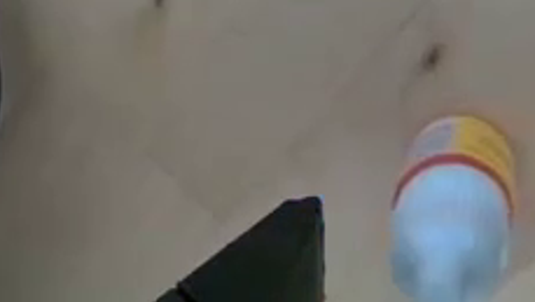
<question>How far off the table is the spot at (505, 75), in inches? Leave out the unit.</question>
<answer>0.0</answer>
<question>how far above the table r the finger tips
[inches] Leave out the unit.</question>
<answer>1.2</answer>
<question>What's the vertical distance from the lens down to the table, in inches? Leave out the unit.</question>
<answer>5.2</answer>
